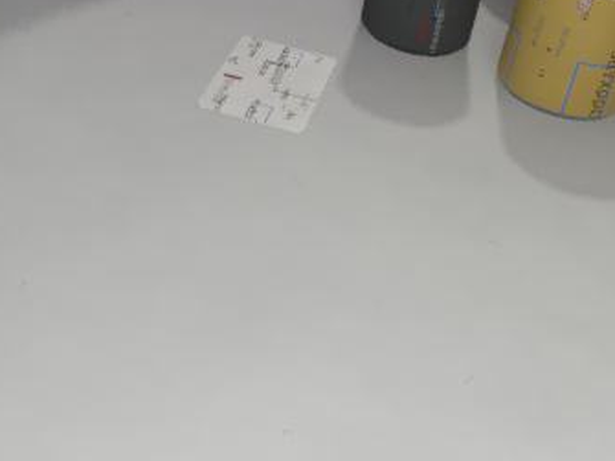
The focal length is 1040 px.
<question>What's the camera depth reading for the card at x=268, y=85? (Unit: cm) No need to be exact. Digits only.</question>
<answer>54</answer>
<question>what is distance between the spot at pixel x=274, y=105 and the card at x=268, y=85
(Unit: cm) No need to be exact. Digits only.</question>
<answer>2</answer>
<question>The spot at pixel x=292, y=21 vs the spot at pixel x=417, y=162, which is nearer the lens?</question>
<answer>spot at pixel x=417, y=162</answer>
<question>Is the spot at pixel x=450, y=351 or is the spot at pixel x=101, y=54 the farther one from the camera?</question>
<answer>spot at pixel x=101, y=54</answer>
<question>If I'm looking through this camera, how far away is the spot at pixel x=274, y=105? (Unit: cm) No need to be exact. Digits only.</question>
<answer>52</answer>
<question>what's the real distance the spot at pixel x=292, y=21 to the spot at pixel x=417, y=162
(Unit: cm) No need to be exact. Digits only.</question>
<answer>15</answer>
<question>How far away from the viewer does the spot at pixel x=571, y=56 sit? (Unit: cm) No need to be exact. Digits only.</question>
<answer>54</answer>
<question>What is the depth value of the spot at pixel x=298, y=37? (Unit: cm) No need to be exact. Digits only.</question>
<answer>59</answer>
